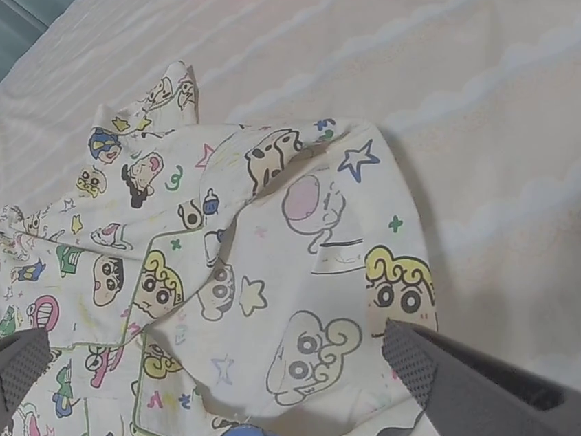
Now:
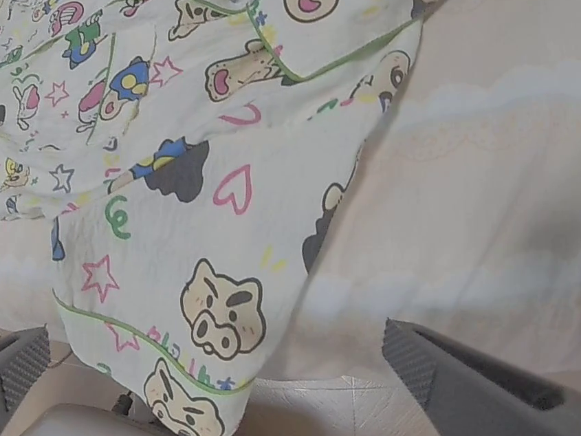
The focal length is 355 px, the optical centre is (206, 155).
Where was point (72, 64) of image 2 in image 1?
[58, 414]
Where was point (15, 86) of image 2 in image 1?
hidden
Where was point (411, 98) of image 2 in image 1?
out of view
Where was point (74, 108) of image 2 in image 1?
out of view
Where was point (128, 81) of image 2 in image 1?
out of view
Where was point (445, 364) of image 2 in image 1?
on the gripper
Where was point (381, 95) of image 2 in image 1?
out of view
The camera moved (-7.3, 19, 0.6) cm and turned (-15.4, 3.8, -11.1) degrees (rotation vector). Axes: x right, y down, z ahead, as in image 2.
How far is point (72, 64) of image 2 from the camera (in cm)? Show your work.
Same point in image 1: (58, 414)
Lens distortion: too large to triangulate
Depth by eye ≈ 28.4 cm
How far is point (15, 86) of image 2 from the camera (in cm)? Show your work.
Same point in image 1: hidden, so can't triangulate
Depth by eye ≈ 33.0 cm
